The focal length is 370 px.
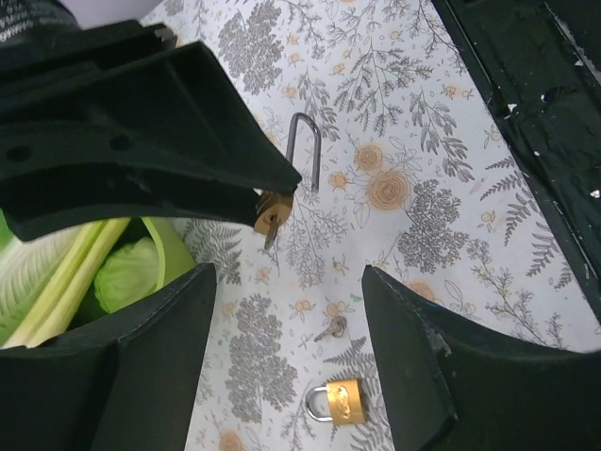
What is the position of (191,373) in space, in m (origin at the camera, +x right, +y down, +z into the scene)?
(-0.035, 0.047, 0.116)

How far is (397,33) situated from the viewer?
0.395 metres

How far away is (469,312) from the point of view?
1.000ft

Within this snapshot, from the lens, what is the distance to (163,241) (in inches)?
15.31

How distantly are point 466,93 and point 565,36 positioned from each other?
85 mm

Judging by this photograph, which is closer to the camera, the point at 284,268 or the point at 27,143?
the point at 27,143

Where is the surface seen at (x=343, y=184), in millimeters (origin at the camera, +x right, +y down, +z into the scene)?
(45, -42, 386)

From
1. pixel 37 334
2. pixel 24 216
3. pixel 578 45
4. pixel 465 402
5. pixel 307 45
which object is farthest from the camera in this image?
pixel 307 45

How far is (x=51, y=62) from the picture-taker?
132 mm

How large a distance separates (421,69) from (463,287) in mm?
218

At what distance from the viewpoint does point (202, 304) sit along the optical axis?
0.131 meters

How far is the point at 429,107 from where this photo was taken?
360 millimetres

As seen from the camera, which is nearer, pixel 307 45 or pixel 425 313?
pixel 425 313

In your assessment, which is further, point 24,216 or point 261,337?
point 261,337

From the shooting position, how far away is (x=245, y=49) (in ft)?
1.645

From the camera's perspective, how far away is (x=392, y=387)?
0.356 ft

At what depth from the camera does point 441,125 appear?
351 millimetres

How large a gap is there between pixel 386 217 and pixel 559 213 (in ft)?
0.450

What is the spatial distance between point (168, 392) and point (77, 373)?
0.046m

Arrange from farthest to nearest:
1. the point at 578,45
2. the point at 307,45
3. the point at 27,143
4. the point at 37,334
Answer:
1. the point at 307,45
2. the point at 37,334
3. the point at 578,45
4. the point at 27,143

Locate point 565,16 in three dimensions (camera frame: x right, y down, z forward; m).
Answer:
(0.226, -0.178, 0.319)

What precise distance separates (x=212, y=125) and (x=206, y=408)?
0.351 metres

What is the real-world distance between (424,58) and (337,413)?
35.1 cm
